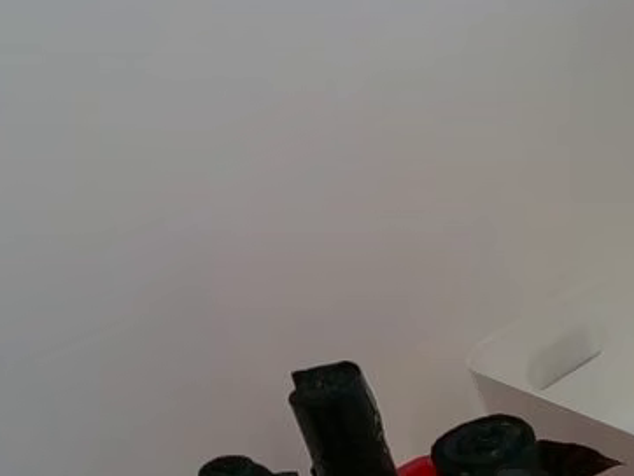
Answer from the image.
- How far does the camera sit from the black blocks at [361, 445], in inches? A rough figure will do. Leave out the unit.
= 15
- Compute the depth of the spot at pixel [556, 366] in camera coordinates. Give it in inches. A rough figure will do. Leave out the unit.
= 20
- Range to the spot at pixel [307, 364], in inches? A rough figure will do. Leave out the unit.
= 20
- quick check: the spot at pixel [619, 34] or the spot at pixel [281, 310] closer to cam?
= spot at pixel [281, 310]
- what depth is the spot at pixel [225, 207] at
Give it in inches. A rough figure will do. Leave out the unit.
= 18
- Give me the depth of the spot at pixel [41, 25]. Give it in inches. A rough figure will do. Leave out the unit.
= 16
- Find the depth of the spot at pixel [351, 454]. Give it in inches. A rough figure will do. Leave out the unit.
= 14
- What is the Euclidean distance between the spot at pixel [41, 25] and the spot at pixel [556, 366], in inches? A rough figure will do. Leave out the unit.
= 16
